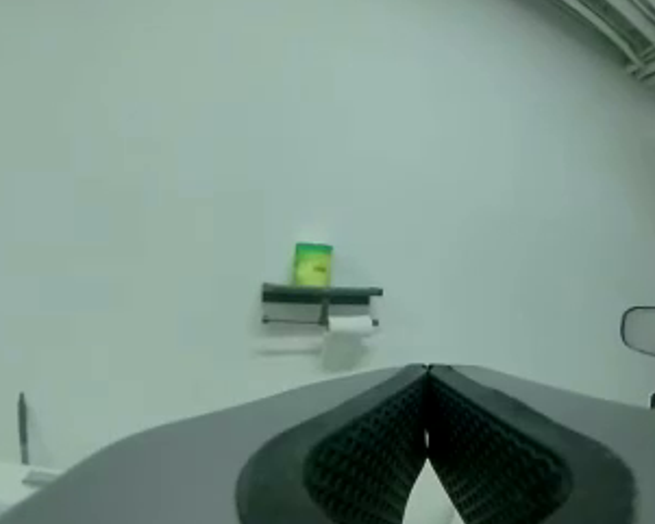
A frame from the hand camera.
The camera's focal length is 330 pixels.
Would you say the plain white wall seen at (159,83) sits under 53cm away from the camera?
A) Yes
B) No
B) No

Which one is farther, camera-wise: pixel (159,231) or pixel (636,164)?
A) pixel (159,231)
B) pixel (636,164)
B) pixel (636,164)

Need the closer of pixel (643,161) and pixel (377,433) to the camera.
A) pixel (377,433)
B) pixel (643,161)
A) pixel (377,433)

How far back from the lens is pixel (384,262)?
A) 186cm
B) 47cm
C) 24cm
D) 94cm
D) 94cm

